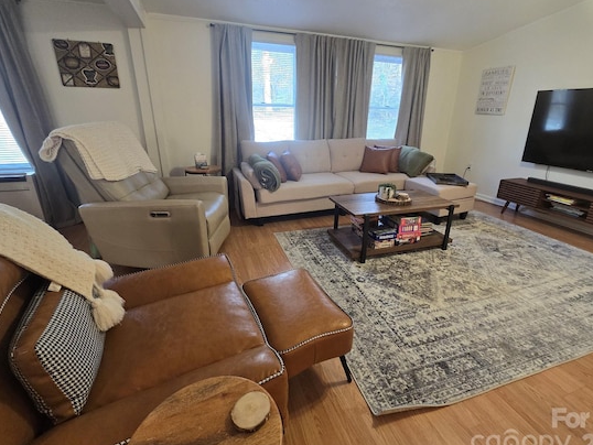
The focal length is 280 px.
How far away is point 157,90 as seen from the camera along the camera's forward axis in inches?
124

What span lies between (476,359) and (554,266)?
4.95ft

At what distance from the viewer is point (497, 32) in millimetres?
3379

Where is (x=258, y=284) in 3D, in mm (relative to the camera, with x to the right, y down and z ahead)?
(-179, 299, 1402)

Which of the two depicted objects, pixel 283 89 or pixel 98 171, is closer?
pixel 98 171

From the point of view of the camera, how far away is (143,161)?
2379 mm

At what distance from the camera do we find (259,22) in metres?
3.12

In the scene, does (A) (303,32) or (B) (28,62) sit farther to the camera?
(A) (303,32)

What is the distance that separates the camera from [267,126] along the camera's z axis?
3671 millimetres

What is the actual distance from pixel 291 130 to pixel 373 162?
46.9 inches

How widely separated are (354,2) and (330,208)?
2.20 m

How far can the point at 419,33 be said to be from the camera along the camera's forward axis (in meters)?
3.44

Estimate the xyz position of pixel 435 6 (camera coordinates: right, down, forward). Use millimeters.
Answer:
(1529, -2371, 2843)

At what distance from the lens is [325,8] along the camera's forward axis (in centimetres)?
284

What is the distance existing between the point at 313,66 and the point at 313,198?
68.4 inches

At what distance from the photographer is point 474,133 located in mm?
4012

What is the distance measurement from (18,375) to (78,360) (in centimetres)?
12

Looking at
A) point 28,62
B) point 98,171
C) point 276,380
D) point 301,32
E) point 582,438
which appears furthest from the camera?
point 301,32

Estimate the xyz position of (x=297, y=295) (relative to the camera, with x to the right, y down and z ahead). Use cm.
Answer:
(1, 33, 129)

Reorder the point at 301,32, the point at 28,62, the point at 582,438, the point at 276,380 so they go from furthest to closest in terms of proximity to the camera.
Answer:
the point at 301,32 → the point at 28,62 → the point at 582,438 → the point at 276,380

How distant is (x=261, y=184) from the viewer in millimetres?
2824

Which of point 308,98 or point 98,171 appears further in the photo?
point 308,98

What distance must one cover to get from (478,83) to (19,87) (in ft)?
17.7
